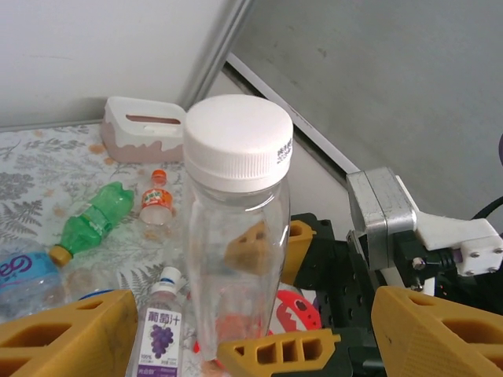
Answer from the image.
After img = np.flipud(img), which side of the orange-capped bottle located at (157,201) is the white cap located at (237,137) on, right or left?
=> right
To look directly at the orange-capped bottle located at (157,201), should a person sharing the camera's viewpoint turn left or right?
=> left
Using a heat-style depth colormap where near is light and far is dark, would the green bottle located at (94,220) or the white cap located at (237,137) be the darker patch? Answer the white cap located at (237,137) or the green bottle located at (94,220).
=> the green bottle
From the camera's view, which of left or right makes the statement 'the green bottle located at (94,220) lies to the ___ of the white cap located at (237,137)' untrue?
=> right
